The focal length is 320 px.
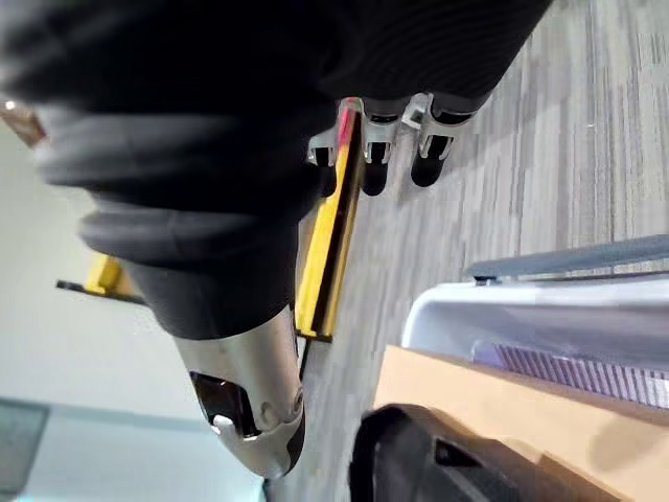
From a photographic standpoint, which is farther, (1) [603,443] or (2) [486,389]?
(2) [486,389]

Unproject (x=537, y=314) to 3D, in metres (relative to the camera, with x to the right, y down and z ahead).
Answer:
(0.158, 0.039, 0.239)

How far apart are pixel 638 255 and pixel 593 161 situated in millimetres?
735

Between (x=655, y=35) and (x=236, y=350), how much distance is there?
3.393 feet

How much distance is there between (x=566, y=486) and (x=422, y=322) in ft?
0.855

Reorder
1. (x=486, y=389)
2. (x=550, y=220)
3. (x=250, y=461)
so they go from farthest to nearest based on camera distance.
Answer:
(x=550, y=220) → (x=486, y=389) → (x=250, y=461)

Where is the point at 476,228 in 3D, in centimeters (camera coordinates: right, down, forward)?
(48.3, -11.0, 103.6)

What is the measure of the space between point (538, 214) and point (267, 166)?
0.962 m

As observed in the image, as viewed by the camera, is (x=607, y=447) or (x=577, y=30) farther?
(x=577, y=30)

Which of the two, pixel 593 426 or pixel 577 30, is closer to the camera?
pixel 593 426

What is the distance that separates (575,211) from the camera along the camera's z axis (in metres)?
0.738

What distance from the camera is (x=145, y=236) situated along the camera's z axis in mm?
51

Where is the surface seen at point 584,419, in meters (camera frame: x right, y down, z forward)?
(0.113, 0.069, 0.139)

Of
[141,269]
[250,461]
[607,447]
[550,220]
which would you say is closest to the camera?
[141,269]

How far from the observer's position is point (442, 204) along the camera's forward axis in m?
1.244

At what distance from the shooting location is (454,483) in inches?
6.96

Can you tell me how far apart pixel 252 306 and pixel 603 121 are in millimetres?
976

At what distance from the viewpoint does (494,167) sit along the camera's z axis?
101.8cm

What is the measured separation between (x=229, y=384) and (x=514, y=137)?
1144 millimetres

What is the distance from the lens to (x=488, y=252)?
3.151ft

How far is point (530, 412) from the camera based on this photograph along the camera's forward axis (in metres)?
0.162

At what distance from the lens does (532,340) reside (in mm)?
282

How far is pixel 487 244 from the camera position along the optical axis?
0.974 metres
